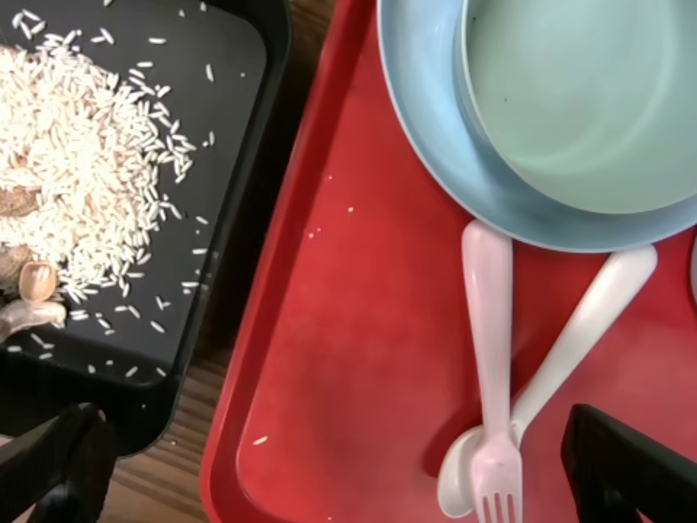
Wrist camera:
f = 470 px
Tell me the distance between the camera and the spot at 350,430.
22.9 centimeters

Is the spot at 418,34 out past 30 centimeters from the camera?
Nope

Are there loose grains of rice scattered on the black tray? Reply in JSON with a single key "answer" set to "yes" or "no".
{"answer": "yes"}

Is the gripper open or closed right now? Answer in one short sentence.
The gripper is open, with its two black fingers spread wide apart.

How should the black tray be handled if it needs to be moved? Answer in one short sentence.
Keep it level and move it slowly so the loose grains don't spill.

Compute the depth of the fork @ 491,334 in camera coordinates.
21.3 centimeters

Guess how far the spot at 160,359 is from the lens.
21.1 centimeters

